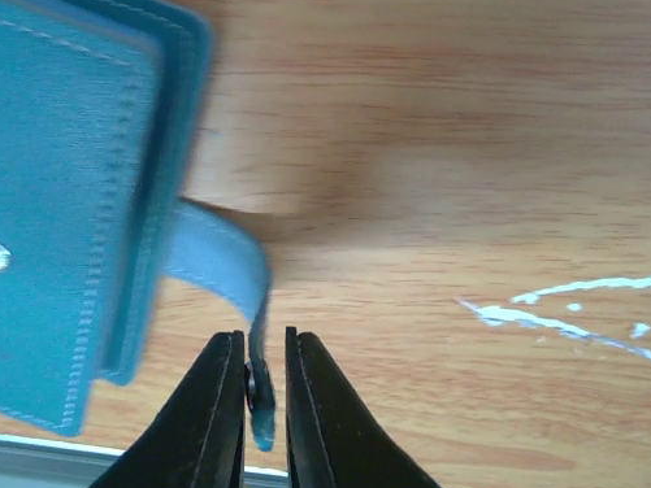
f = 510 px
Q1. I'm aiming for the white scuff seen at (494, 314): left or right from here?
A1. Right, judging by the image.

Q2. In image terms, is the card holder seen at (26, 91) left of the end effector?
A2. Yes.

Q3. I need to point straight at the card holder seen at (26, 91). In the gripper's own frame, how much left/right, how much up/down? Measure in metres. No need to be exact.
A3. It's 0.04 m left and 0.05 m up in the gripper's frame.

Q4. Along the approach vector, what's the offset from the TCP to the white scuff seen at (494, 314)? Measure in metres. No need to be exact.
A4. About 0.02 m.

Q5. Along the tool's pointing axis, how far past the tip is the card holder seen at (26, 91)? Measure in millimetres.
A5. Around 8 mm forward.

